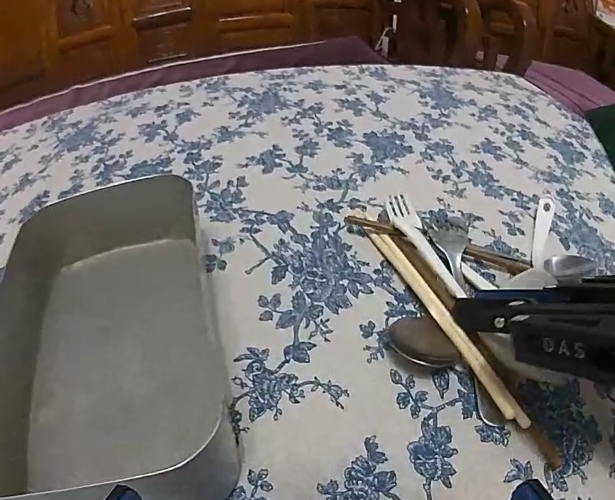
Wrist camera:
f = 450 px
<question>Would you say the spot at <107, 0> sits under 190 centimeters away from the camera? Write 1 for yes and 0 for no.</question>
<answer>1</answer>
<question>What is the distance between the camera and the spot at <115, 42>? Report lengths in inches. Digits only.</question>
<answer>43.0</answer>
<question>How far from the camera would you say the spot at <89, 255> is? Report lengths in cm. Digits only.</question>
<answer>31.2</answer>
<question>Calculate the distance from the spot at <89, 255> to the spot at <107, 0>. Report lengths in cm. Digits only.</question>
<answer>109.9</answer>
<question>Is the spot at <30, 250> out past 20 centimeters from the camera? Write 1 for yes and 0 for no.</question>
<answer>1</answer>
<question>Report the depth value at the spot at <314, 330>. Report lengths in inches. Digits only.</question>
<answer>10.1</answer>
